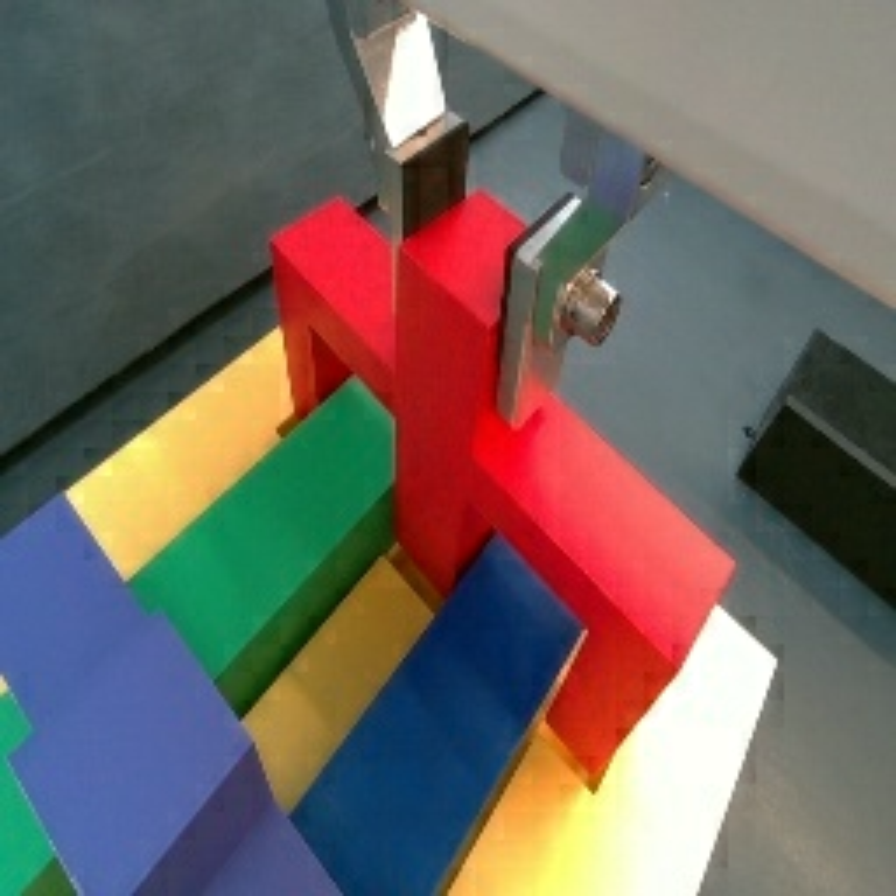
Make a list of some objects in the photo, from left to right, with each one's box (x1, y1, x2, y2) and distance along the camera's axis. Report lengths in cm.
- blue block: [0, 497, 144, 728]; 14.1 cm
- blue block: [10, 616, 270, 896]; 9.6 cm
- yellow board: [66, 329, 290, 578]; 20.8 cm
- green block: [130, 382, 396, 714]; 16.8 cm
- yellow board: [245, 560, 430, 812]; 17.7 cm
- blue block: [290, 539, 581, 896]; 14.2 cm
- yellow board: [452, 609, 774, 896]; 17.2 cm
- black block: [738, 332, 896, 602]; 27.6 cm

